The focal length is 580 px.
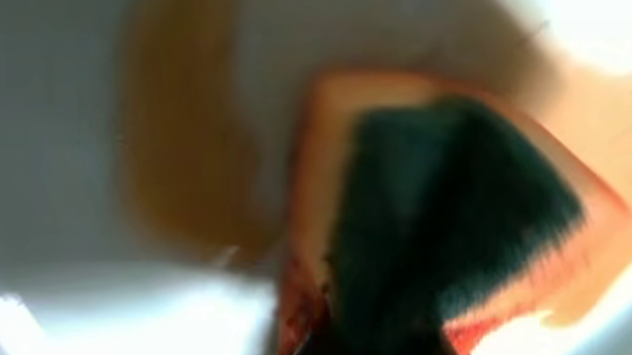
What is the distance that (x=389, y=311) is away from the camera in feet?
0.284

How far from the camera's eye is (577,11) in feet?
0.331

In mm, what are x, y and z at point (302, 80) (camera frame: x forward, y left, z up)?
(95, 2, 16)

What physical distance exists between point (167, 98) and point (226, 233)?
0.027 metres

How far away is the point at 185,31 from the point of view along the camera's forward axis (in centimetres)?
8.4

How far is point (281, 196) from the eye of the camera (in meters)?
0.102

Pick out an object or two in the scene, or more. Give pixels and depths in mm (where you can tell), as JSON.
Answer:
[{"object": "wet plate", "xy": [13, 73], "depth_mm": 78}, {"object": "sponge", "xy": [434, 206]}]

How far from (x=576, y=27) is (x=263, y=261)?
7.3 centimetres

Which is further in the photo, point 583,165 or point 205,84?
point 583,165

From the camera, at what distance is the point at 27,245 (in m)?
0.091

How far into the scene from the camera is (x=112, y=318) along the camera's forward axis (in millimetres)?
104

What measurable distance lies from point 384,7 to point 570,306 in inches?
3.78

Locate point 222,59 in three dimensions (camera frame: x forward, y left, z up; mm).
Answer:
(88, 14, 18)

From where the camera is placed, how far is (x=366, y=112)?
0.322 feet

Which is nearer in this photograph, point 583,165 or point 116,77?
point 116,77

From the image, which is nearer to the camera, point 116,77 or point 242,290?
point 116,77

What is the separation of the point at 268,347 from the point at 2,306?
4.6cm

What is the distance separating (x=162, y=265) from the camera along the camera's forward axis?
102 mm
